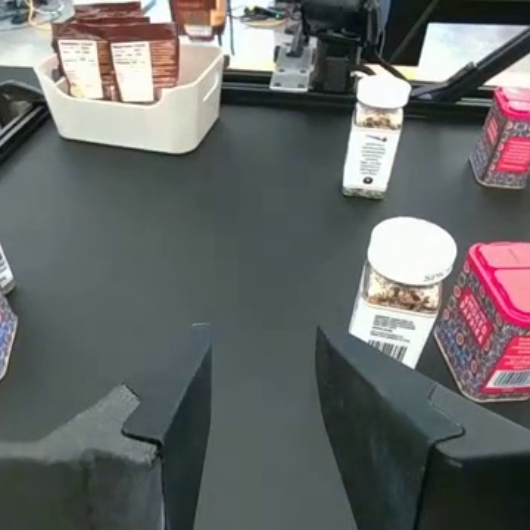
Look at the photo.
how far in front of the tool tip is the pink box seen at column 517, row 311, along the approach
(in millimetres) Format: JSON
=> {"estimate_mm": 137}
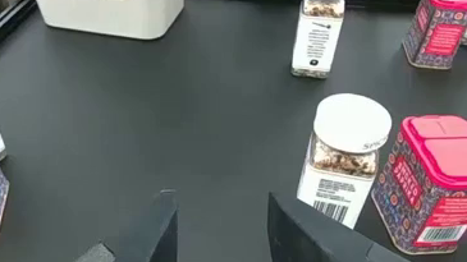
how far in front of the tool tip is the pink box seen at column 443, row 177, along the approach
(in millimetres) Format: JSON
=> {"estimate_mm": 137}
